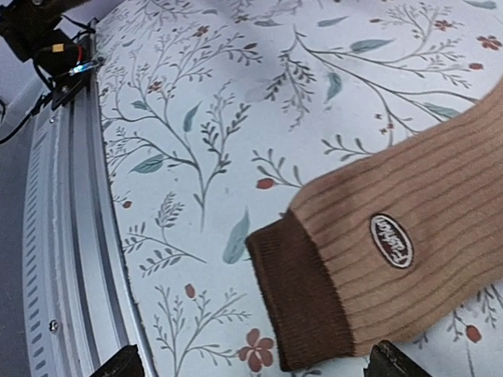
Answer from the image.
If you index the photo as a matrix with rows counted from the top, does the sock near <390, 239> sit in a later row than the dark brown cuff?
No
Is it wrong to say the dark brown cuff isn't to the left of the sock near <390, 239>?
Yes
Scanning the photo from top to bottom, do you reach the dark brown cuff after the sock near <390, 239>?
Yes
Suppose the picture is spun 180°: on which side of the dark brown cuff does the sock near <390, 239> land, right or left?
Left
